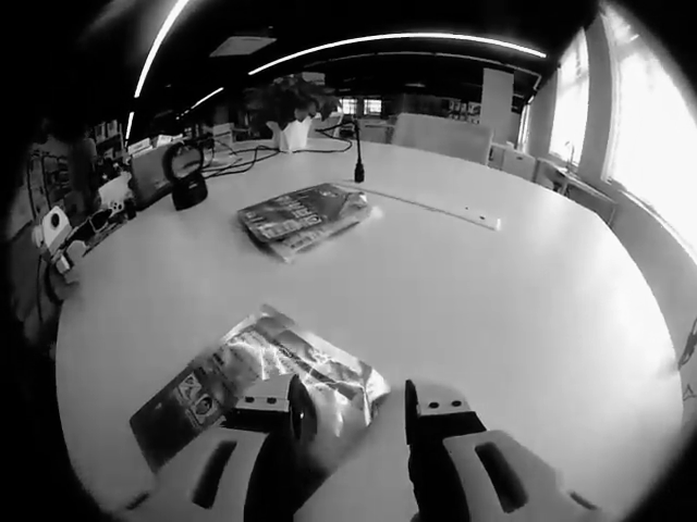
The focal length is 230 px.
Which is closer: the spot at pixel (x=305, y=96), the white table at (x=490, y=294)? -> The white table at (x=490, y=294).
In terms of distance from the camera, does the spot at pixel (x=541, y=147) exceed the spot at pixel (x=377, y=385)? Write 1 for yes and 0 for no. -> 1
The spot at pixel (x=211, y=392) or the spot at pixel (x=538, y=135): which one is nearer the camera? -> The spot at pixel (x=211, y=392).
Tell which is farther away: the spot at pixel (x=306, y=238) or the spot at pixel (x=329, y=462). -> The spot at pixel (x=306, y=238).
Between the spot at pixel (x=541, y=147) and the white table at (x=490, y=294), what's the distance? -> 442.8 cm.
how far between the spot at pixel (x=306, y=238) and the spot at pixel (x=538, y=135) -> 500.3 cm.
